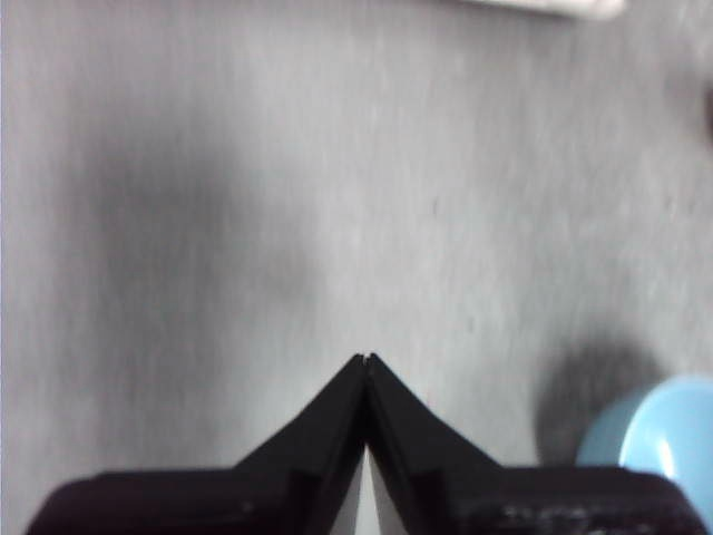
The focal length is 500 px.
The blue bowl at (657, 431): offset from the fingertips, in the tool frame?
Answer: right 0.177 meters, down 0.131 meters, forward 0.150 meters
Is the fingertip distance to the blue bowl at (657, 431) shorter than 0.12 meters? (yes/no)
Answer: no
